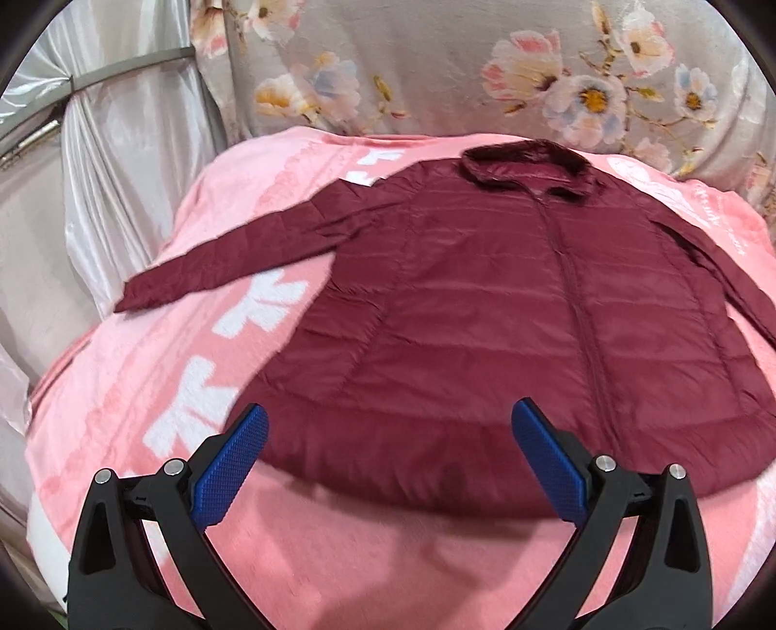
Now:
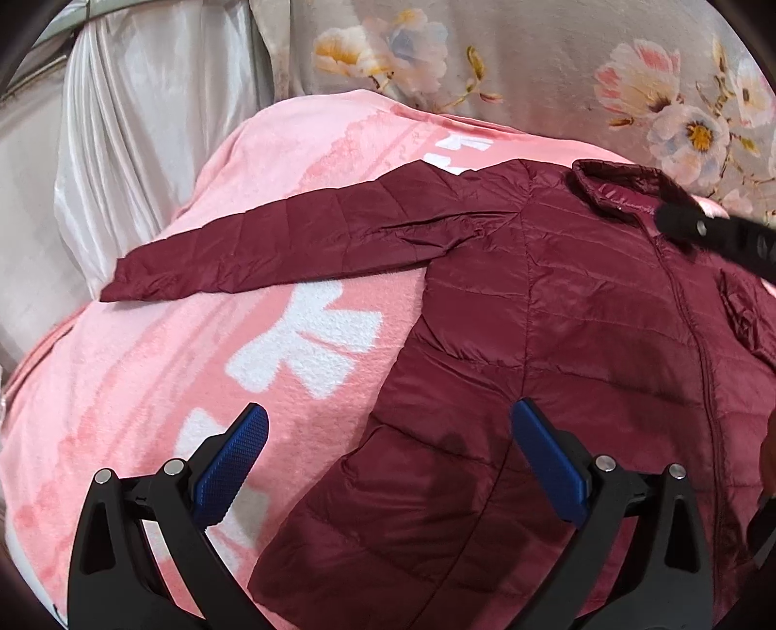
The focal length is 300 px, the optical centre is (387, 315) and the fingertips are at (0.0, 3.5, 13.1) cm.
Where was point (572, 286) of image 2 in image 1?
[440, 240]
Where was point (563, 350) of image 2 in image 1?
[423, 278]
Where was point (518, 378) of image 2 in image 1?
[387, 297]
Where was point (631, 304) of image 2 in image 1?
[491, 242]
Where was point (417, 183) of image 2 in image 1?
[333, 196]
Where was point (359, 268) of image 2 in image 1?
[293, 257]
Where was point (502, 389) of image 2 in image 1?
[375, 304]
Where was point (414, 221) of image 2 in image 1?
[329, 221]
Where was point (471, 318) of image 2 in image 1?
[360, 271]
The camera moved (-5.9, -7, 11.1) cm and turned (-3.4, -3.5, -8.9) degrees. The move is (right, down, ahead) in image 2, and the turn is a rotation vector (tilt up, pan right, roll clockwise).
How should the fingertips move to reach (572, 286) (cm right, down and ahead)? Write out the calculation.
Same point in image 1: (440, 240)
Lens distortion: too large to triangulate
Depth by eye ≈ 21.3 cm
Right of the camera ≈ 15.3 cm
Down from the camera ≈ -2.4 cm
Offset = (right, down, depth) - fingertips = (15.3, -2.4, 21.3) - (0.0, 3.5, 13.1) = (15.3, -5.9, 8.2) cm
Between the fingers? no
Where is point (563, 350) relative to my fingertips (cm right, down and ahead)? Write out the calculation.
Same point in image 1: (423, 278)
Lens distortion: too large to triangulate
Depth by eye ≈ 17.2 cm
Right of the camera ≈ 11.6 cm
Down from the camera ≈ 2.3 cm
Offset = (right, down, depth) - fingertips = (11.6, 2.3, 17.2) - (0.0, 3.5, 13.1) = (11.6, -1.2, 4.1) cm
Between the fingers? no
